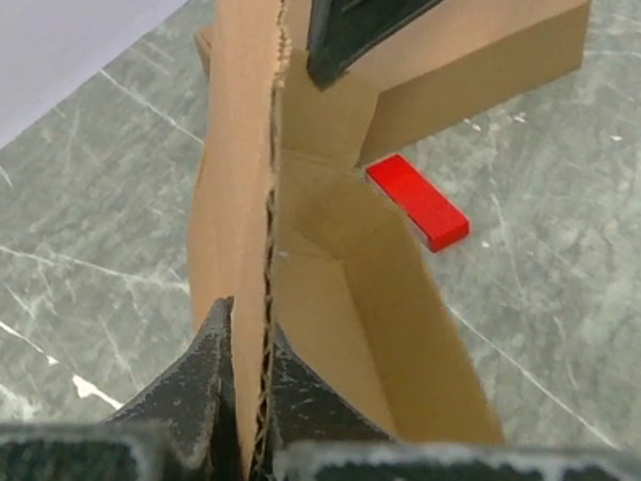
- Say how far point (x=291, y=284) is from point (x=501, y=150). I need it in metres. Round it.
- About 0.22 m
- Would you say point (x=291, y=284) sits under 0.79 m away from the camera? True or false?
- True
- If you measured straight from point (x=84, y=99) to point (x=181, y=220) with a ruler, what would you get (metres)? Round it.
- About 0.24 m
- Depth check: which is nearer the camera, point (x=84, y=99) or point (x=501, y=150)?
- Point (x=501, y=150)
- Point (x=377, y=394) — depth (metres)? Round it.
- About 0.31 m
